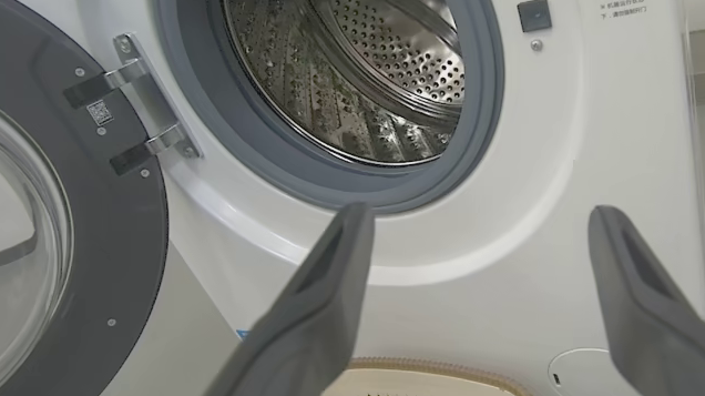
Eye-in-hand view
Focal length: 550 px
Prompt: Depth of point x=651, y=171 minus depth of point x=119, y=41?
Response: -180 millimetres, approximately.

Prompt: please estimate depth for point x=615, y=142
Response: I'd say 357 millimetres.

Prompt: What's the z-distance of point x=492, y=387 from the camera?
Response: About 514 millimetres from the camera.

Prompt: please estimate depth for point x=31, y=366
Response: The camera is 535 millimetres from point x=31, y=366.

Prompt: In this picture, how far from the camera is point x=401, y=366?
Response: Approximately 583 millimetres.

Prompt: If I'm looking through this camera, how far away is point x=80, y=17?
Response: Estimated at 527 millimetres.

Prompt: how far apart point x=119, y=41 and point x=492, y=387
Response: Approximately 474 millimetres.

